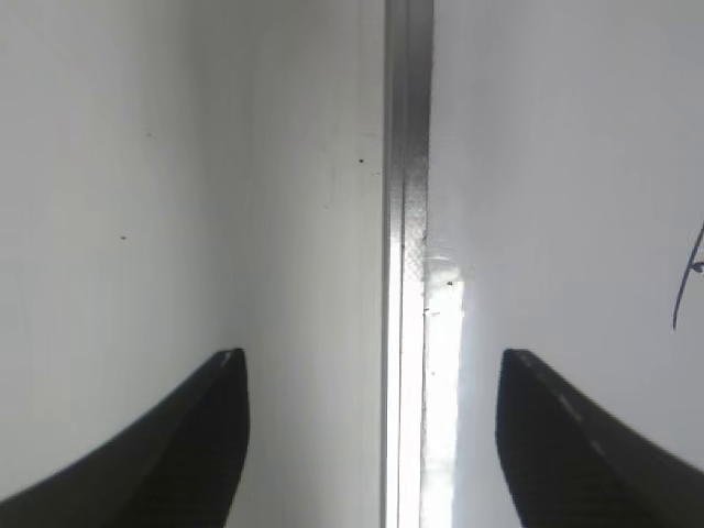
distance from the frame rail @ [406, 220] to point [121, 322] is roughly 0.14m
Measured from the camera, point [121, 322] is 0.25m away.
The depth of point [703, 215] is 0.23m.
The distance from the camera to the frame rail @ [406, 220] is 0.23m.
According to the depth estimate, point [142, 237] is 0.24m from the camera.
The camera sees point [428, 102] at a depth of 0.22m.
